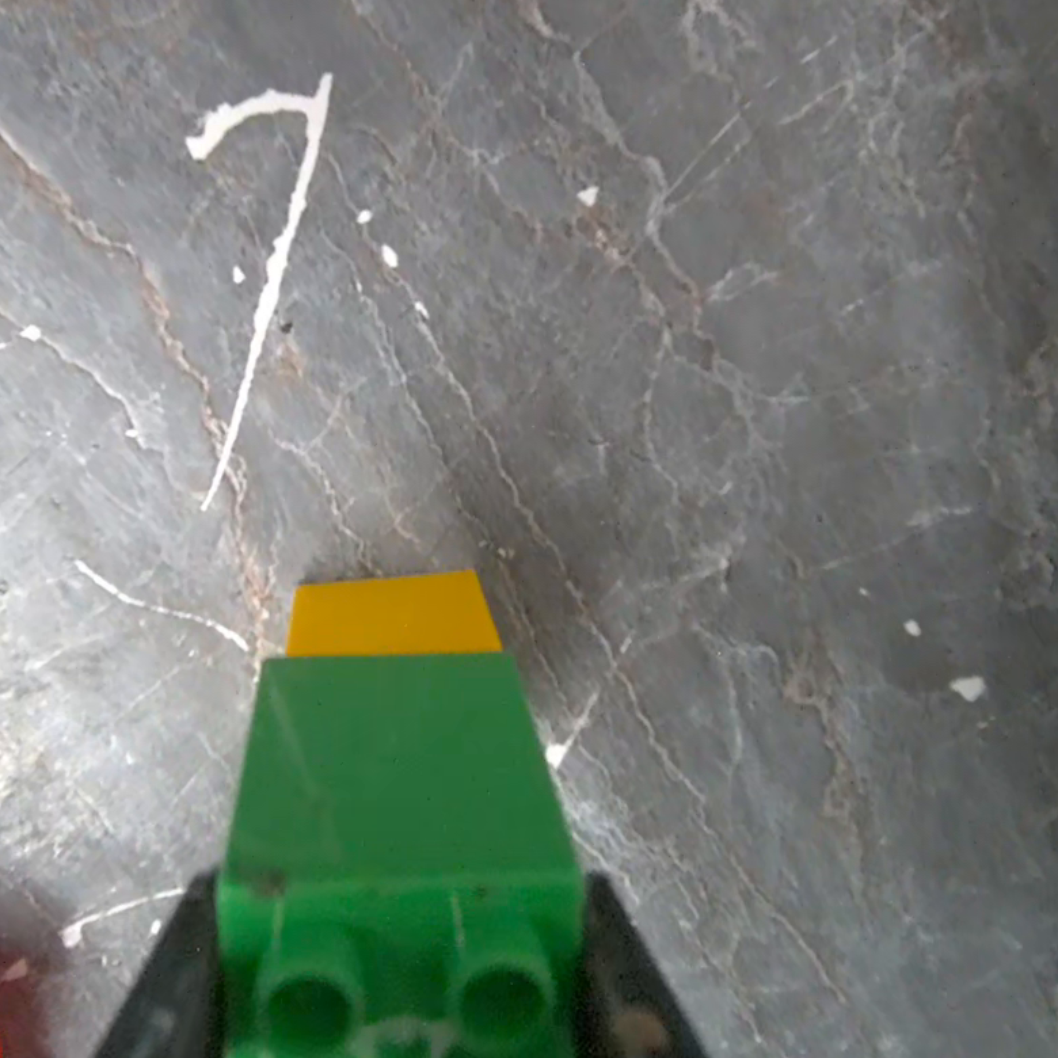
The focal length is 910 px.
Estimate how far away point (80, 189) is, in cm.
14.3
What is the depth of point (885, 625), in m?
0.164
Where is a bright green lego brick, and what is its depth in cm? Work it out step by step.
Pixel: (396, 874)
Opposite edges: (220, 931), (579, 931)
Apparent size = 579 − 220 = 359 px
Actual size ≈ 3.1 cm
Distance from the camera = focal length × actual size / apparent size = 910 × 3.1 / 359 = 7.9 cm
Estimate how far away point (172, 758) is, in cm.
16.0
